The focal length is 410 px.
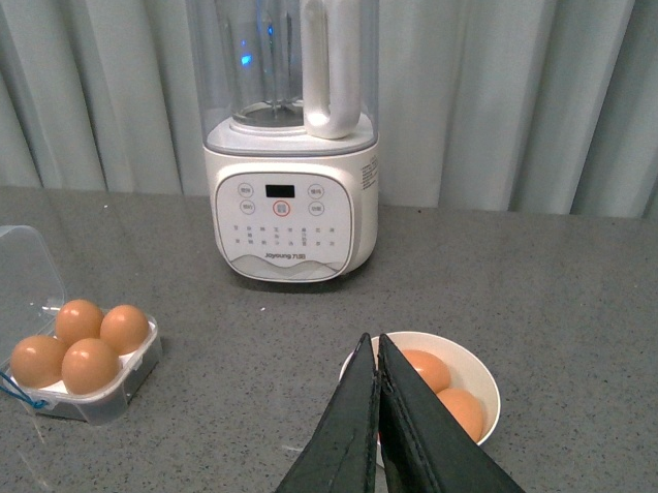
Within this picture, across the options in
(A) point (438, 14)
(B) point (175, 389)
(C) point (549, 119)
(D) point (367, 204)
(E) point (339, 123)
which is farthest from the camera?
(C) point (549, 119)

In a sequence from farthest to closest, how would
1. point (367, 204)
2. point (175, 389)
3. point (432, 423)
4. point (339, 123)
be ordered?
point (367, 204), point (339, 123), point (175, 389), point (432, 423)

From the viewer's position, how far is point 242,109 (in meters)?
0.47

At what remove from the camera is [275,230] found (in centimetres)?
44.0

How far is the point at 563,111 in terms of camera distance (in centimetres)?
62.8

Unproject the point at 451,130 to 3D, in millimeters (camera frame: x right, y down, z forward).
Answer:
(198, -186, 662)

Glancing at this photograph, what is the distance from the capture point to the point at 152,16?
621mm

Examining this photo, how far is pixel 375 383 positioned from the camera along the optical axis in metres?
0.08

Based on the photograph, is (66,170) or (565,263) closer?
(565,263)

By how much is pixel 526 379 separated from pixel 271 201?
297 mm

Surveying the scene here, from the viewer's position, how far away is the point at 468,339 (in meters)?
0.42

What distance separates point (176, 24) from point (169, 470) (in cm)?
60.6

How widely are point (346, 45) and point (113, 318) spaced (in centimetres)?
32.1

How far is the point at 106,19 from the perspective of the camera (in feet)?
1.97

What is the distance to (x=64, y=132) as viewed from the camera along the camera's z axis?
707mm

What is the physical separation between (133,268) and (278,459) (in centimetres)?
35.5

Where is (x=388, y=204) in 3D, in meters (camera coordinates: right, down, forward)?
(0.104, -0.074, 0.720)

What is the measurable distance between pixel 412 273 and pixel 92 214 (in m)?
0.55

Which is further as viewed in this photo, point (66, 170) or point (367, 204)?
point (66, 170)

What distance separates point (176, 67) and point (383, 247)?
1.424 feet

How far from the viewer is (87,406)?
32.3 centimetres

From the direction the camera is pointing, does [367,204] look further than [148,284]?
No

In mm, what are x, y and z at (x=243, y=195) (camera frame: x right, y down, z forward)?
(-88, -52, 424)
